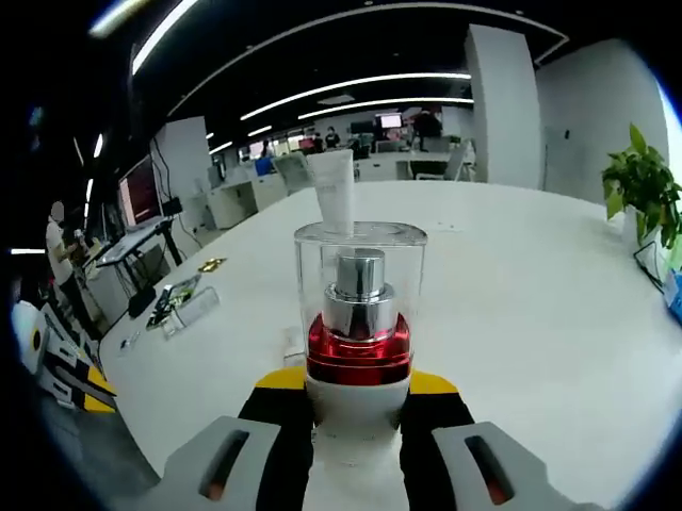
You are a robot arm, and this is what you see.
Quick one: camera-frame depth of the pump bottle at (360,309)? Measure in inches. about 2.7 in
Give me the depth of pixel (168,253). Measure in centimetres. about 143.3 cm
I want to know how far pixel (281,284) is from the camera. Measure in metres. about 0.357 m
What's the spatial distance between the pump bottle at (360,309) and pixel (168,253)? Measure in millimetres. about 2097 mm
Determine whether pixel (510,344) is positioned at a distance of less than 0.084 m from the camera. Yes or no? no
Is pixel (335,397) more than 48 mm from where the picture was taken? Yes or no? yes
